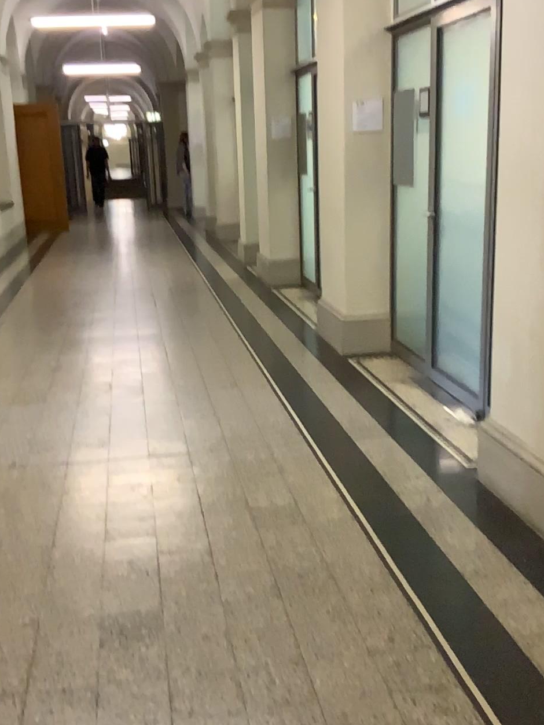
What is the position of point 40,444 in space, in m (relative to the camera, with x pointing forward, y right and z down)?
(4.71, -1.18, 0.42)

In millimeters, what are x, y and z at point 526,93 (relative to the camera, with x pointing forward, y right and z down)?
(3311, 890, -943)

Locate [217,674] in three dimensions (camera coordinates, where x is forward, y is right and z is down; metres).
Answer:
(2.65, -0.16, 0.90)

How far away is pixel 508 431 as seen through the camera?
12.6 ft

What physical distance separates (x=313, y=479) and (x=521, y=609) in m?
1.39

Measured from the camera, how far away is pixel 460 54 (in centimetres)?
487

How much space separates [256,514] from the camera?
3832mm

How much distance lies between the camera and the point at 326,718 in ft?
7.99

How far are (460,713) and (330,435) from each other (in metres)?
2.43

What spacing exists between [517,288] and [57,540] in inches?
80.4

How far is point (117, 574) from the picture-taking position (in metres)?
3.32

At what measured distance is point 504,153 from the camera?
11.3ft

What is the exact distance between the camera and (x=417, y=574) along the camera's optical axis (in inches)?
128

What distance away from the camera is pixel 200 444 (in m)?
4.68

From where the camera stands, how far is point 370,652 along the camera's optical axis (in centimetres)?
275
